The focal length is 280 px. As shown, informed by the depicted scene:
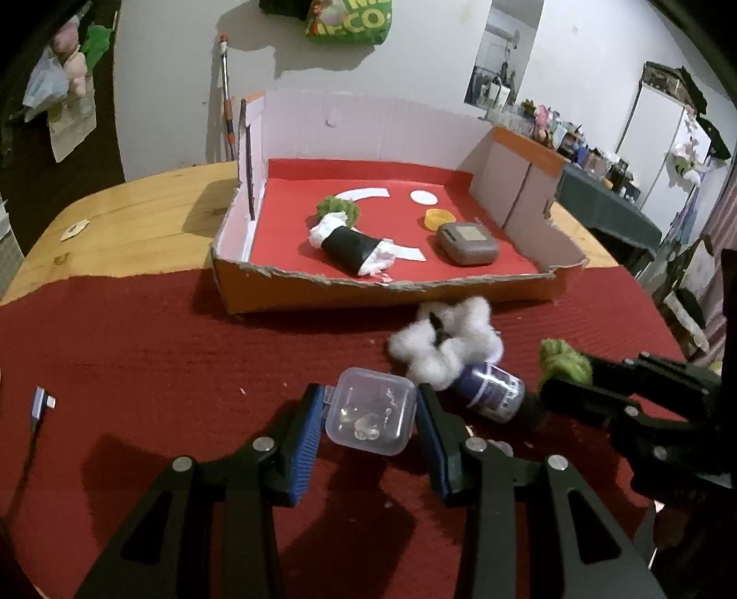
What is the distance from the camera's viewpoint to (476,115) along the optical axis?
3.600 ft

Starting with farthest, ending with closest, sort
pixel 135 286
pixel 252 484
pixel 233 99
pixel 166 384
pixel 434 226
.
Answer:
pixel 233 99 > pixel 434 226 > pixel 135 286 > pixel 166 384 > pixel 252 484

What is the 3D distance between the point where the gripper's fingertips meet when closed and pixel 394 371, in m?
0.029

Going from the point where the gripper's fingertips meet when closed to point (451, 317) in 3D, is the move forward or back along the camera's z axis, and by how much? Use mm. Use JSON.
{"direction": "forward", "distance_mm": 27}

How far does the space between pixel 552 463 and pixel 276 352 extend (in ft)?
0.459

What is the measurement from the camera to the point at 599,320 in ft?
0.738

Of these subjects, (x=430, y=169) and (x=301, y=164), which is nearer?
(x=301, y=164)

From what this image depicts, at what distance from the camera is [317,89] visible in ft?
3.028

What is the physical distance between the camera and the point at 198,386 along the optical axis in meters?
0.129

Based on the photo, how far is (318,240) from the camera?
190mm

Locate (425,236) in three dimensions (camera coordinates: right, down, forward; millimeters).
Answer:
(52, -77, 252)

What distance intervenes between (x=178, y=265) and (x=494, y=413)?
0.244 m

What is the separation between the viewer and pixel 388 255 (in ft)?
0.622

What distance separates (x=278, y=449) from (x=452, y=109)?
152.8 cm

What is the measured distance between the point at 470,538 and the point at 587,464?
0.153 meters

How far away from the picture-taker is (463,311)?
5.97 inches

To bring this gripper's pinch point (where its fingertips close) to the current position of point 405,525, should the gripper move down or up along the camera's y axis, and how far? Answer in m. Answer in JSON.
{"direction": "down", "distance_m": 0.059}

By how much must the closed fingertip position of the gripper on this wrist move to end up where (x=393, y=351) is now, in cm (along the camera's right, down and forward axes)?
(1.4, -1.7, 2.7)

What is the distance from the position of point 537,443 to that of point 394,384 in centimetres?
10.4

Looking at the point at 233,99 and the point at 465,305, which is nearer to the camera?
the point at 465,305

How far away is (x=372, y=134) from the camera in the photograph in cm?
27.0

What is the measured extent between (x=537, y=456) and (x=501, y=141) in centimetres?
33.1

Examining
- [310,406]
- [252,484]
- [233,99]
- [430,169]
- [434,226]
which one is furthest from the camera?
[233,99]

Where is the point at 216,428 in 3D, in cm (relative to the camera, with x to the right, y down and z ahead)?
(-7.5, 5.4, 11.8)

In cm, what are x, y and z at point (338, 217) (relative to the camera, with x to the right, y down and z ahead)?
(-2.4, -7.8, 20.8)

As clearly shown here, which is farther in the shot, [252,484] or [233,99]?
[233,99]

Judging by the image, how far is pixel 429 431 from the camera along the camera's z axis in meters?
0.088
